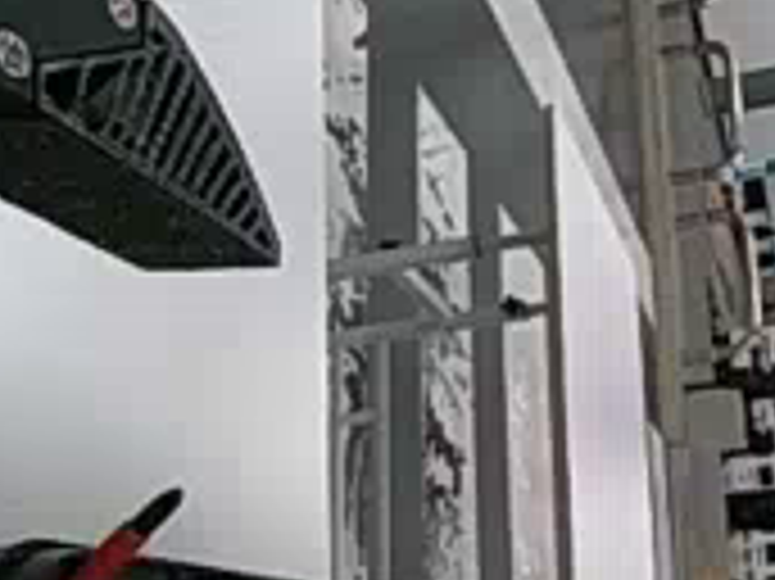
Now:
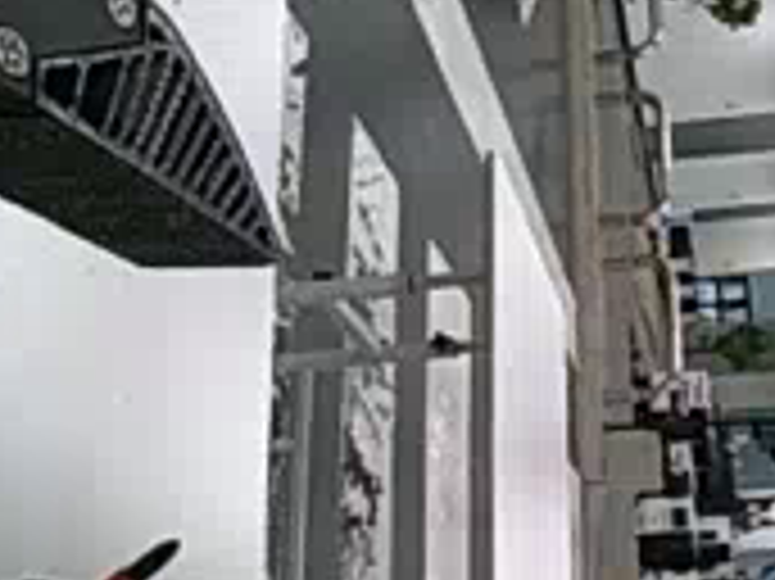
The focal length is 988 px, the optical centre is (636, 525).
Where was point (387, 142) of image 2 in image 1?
[451, 106]
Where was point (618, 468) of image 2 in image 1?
[700, 429]
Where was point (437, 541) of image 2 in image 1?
[522, 508]
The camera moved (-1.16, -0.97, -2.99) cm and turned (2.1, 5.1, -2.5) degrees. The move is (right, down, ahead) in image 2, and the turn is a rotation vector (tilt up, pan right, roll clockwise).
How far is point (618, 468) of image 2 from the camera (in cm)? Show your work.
Match in image 1: (700, 429)
Lens distortion: small
Corrected for the turn = (700, 429) rotated by (-2.1, -5.1, 2.5) degrees = (615, 467)
Disparity in x = 615 − 618 = -3 px, too small to triangulate
Depth ≈ 690.0 cm
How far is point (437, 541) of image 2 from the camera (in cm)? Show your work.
Match in image 1: (522, 508)
Lens distortion: small
Corrected for the turn = (522, 508) rotated by (-2.1, -5.1, 2.5) degrees = (432, 537)
Disparity in x = 432 − 437 = -5 px, too small to triangulate
Depth ≈ 354.0 cm
